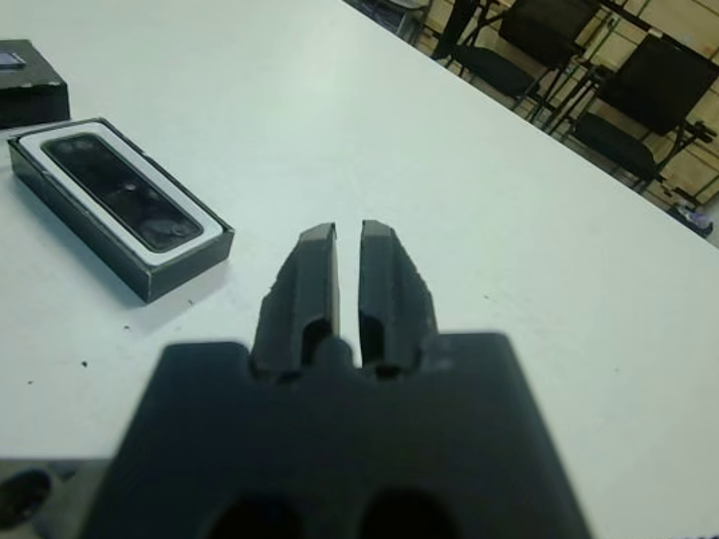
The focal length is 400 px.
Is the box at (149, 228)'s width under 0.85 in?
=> no
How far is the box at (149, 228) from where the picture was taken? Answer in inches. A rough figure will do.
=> 7 in.
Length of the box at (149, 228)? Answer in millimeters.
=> It measures roughly 109 mm.
